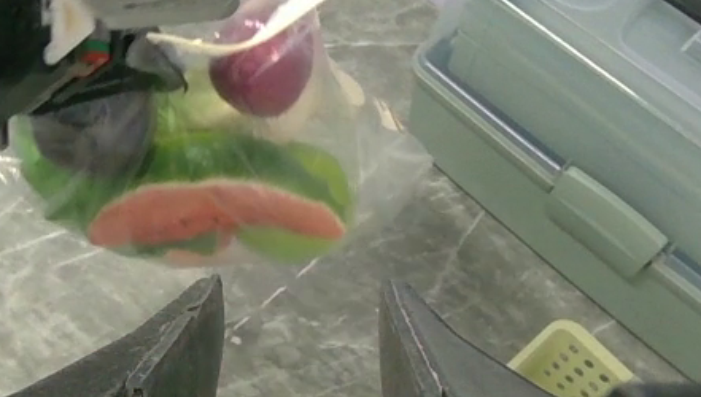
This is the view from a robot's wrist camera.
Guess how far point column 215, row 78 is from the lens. 0.329 m.
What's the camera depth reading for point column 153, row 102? Around 0.334 m.
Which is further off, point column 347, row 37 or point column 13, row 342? Point column 347, row 37 sits farther back.
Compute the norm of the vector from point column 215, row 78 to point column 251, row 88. Somewhere around 0.020 m.
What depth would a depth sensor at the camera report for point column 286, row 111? 0.339 m.
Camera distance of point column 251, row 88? Point column 251, row 88 sits about 0.322 m away.
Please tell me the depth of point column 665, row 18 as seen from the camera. 0.526 m or so.
